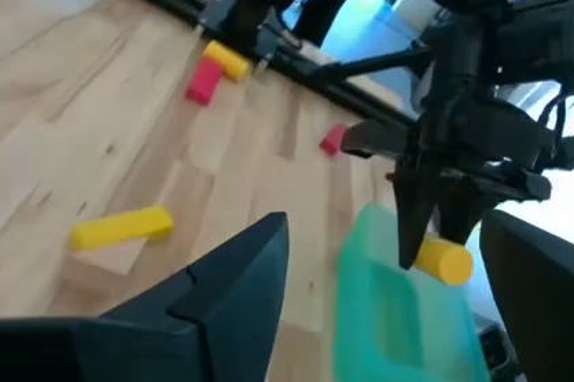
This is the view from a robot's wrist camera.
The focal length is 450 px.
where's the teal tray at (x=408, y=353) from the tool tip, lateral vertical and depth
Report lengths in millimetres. 54 right / 287 down / 256 forward
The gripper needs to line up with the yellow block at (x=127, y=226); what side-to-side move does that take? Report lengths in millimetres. 184 left
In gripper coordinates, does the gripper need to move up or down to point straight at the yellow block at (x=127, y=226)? down
